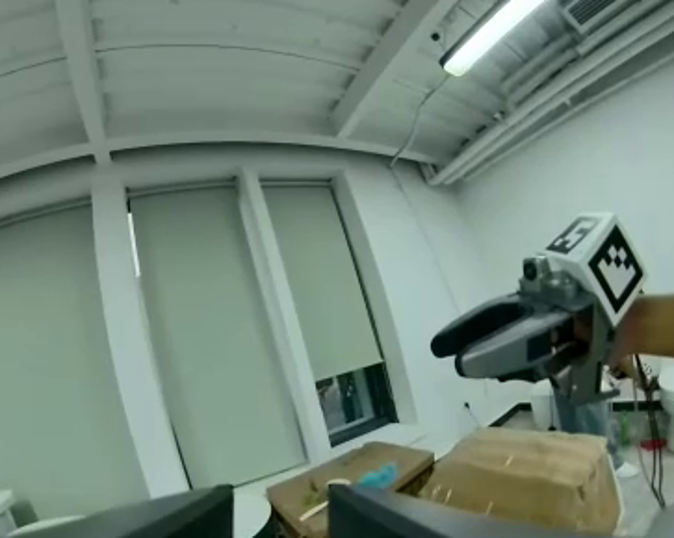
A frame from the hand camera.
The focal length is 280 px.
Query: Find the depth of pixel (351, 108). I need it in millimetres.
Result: approximately 2056mm
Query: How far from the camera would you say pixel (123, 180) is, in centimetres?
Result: approximately 158.1cm
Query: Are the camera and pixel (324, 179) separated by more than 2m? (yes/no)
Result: yes
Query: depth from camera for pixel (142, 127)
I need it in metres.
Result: approximately 1.510m
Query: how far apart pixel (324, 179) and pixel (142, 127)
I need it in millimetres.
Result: approximately 1441mm
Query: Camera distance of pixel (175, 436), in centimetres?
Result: approximately 125.4cm
